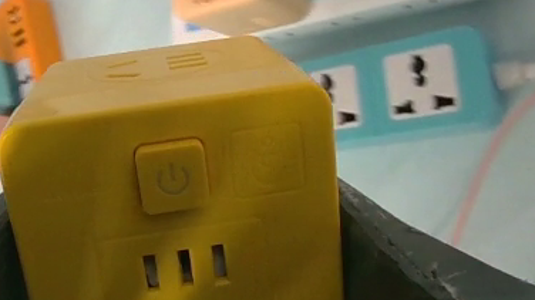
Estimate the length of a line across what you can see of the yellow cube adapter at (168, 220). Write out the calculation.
True span ~ 5.5 cm
Edges: (17, 241), (336, 198)
Span in pixels = sqrt((336 - 17)**2 + (241 - 198)**2) = 322 px
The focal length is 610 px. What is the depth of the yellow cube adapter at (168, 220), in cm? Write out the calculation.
Depth = focal length * true span / span in pixels = 610 * 5.5 / 322 = 10.4 cm
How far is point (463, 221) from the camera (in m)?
0.312
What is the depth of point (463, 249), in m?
0.311
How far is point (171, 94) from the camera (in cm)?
10.5
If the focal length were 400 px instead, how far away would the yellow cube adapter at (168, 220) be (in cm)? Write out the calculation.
Depth = focal length * true span / span in pixels = 400 * 5.5 / 322 = 6.8 cm
